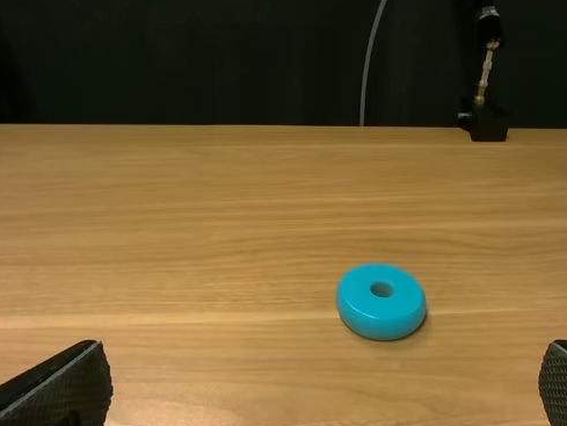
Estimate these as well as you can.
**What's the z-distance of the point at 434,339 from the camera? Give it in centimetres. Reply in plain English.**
Around 29.3 cm.

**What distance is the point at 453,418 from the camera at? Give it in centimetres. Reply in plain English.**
Roughly 24.4 cm from the viewpoint.

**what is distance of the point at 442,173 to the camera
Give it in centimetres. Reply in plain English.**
Estimated at 49.6 cm.

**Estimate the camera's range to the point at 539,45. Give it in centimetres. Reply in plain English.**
Around 64.9 cm.

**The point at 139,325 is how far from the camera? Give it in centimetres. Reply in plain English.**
It's roughly 30.9 cm from the lens.

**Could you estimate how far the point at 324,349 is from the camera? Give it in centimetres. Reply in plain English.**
It's 28.9 cm away.

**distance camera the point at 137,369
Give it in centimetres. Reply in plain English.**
Depth: 27.8 cm.

